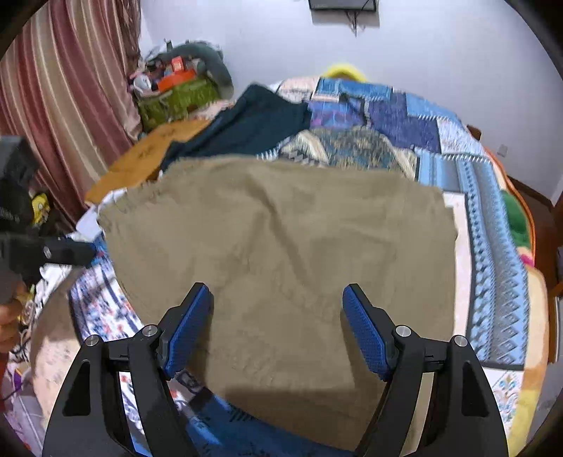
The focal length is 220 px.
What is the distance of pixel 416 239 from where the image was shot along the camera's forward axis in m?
0.197

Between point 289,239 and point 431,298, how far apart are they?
0.458 ft

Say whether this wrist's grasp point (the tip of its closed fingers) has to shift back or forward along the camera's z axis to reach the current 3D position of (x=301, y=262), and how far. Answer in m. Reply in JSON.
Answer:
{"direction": "forward", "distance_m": 0.022}

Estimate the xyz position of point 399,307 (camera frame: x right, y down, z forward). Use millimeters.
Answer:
(99, 59, 145)

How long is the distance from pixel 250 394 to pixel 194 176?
21.6cm

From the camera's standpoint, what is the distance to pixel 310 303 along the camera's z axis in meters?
0.131

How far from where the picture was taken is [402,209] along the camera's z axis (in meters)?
0.229

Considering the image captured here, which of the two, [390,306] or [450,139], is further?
[450,139]

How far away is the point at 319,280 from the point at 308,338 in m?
0.044

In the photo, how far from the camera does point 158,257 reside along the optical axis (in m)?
0.149

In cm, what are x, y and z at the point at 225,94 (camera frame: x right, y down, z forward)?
(-42.0, -117.4, 154.2)

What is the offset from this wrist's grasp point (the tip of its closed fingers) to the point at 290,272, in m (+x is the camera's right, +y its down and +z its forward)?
(0.009, -0.010, 0.017)

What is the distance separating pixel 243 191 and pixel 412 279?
178 millimetres

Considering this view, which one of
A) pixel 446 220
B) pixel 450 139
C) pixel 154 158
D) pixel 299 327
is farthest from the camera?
pixel 154 158

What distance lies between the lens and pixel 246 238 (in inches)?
6.33

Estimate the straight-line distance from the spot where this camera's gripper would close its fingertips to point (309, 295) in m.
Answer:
0.022

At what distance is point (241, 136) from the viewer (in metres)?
0.441

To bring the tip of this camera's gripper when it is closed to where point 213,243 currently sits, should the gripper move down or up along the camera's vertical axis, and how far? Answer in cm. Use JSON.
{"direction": "up", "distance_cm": 2.9}

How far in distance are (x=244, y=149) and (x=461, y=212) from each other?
41.1 centimetres

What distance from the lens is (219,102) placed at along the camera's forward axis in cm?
100.6

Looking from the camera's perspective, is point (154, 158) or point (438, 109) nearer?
point (438, 109)

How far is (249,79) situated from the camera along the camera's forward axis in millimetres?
1370

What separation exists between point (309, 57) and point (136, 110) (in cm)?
146.5

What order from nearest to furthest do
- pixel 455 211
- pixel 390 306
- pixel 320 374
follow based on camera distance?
1. pixel 320 374
2. pixel 390 306
3. pixel 455 211

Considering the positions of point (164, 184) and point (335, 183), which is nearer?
point (164, 184)

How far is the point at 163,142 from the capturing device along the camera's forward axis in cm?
69.2

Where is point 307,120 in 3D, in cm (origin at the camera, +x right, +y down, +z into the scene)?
(7.7, -26.7, 46.3)
